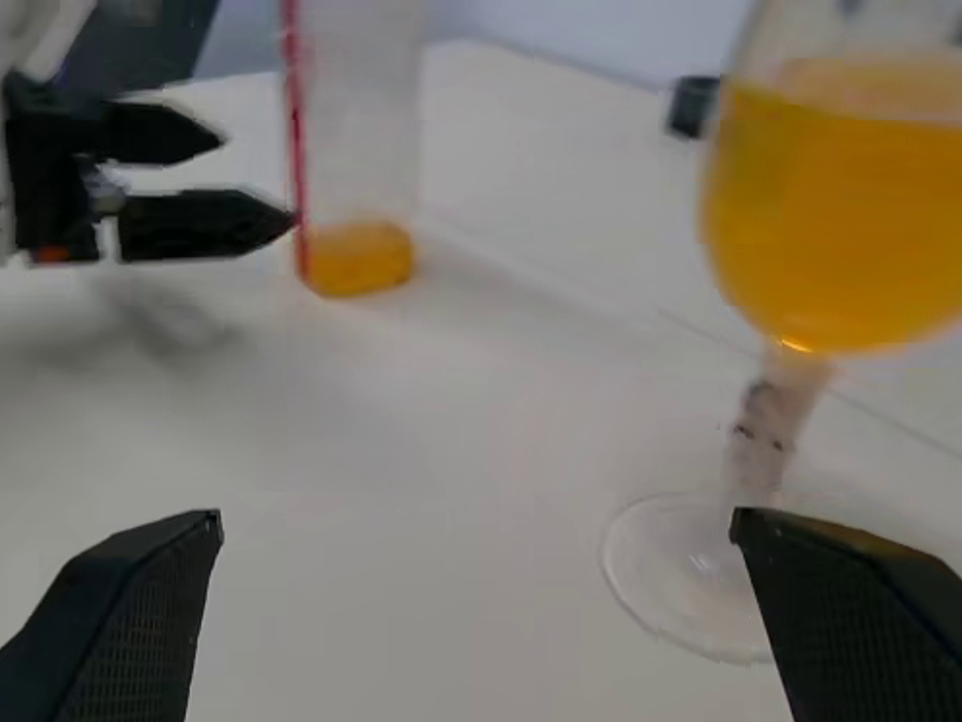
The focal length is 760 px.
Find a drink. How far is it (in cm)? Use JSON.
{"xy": [357, 258], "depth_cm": 36.3}
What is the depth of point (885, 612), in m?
0.07
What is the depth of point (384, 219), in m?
0.36
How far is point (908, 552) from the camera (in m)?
0.08
